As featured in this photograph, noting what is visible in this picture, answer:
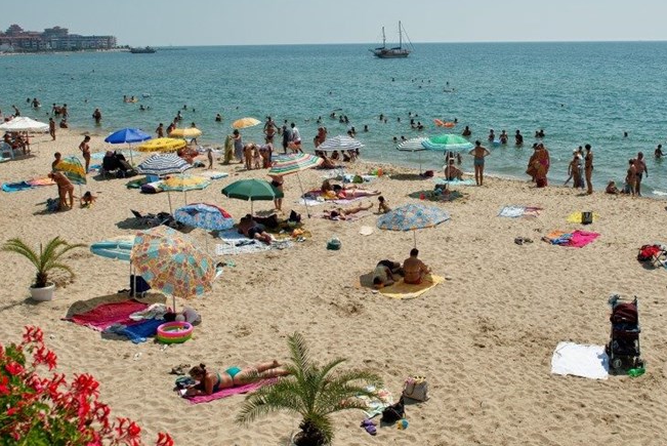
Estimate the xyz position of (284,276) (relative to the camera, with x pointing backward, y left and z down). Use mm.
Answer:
(-14086, 1000, 1106)

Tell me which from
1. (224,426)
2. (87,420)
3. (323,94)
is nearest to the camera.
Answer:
(87,420)

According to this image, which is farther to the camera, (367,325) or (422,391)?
(367,325)

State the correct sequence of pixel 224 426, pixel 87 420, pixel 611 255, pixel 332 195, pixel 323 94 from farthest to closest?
pixel 323 94
pixel 332 195
pixel 611 255
pixel 224 426
pixel 87 420

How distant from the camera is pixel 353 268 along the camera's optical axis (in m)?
14.5

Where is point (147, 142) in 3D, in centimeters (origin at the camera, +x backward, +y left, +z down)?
(-2405, 651, -289)

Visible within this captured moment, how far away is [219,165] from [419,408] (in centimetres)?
2124

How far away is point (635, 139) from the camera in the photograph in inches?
1482

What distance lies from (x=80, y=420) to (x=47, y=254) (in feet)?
30.5

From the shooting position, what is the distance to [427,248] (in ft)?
51.5

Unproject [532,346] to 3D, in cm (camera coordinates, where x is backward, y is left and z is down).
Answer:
(-1043, -321, 198)

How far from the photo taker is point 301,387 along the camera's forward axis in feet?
24.8

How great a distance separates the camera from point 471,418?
336 inches

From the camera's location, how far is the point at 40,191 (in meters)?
22.5

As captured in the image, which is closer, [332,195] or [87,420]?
[87,420]

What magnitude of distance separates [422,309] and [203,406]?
4669 millimetres

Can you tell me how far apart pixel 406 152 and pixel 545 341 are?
25.5 metres

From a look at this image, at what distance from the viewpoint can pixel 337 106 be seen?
5961 cm

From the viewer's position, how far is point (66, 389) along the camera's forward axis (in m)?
9.01

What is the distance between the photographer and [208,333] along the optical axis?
11.2 m

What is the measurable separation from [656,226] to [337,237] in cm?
864

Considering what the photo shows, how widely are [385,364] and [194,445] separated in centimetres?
313

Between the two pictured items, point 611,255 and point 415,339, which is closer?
point 415,339
